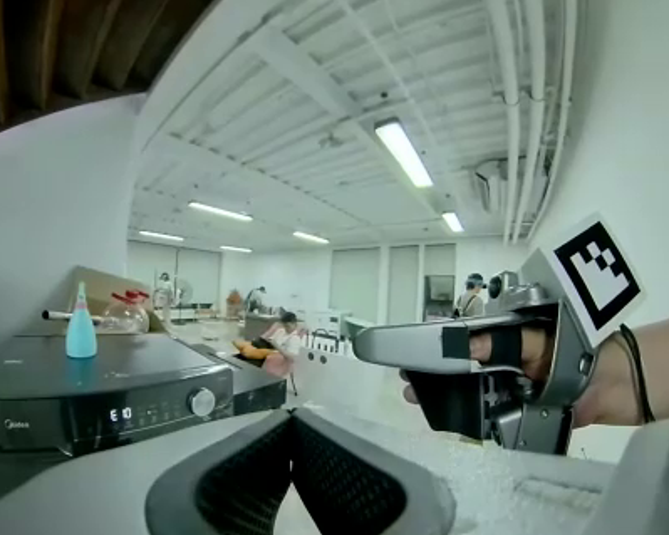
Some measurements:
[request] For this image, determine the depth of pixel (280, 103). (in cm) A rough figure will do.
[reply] 199 cm
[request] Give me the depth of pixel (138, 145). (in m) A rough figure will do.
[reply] 1.81 m
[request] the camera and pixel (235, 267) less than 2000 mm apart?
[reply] no
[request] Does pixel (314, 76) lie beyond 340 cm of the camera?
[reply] no
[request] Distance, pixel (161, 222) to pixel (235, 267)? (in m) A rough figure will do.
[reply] 2.06 m
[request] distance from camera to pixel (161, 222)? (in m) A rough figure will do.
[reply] 4.71 m
